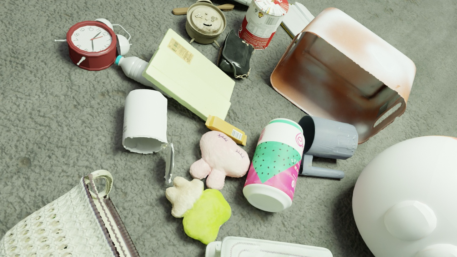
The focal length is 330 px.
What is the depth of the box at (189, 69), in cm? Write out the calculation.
Opposite edges: (155, 52), (228, 110)
Actual span ≈ 18.9 cm
Apparent span = sqrt((228 - 155)^2 + (110 - 52)^2) = 93 px
Depth = focal length * actual span / apparent span = 330 * 18.9 / 93 = 67.1 cm
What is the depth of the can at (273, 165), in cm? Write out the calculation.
Opposite edges: (286, 118), (263, 210)
Actual span ≈ 17.9 cm
Apparent span = sqrt((286 - 263)^2 + (210 - 118)^2) = 95 px
Depth = focal length * actual span / apparent span = 330 * 17.9 / 95 = 62.2 cm
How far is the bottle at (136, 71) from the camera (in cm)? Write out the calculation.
Opposite edges: (116, 57), (169, 96)
Actual span ≈ 13.2 cm
Apparent span = sqrt((169 - 116)^2 + (96 - 57)^2) = 66 px
Depth = focal length * actual span / apparent span = 330 * 13.2 / 66 = 66.0 cm
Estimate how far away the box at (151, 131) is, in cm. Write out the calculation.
Opposite edges: (166, 98), (166, 183)
Actual span ≈ 15.0 cm
Apparent span = 183 - 98 = 85 px
Depth = focal length * actual span / apparent span = 330 * 15.0 / 85 = 58.2 cm
